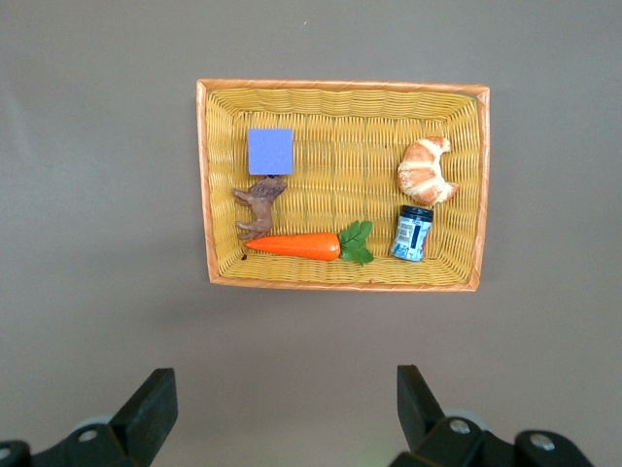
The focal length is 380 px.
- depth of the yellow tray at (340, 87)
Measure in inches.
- Roughly 19.4in
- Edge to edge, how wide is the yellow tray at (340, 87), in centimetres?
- Roughly 39.3cm
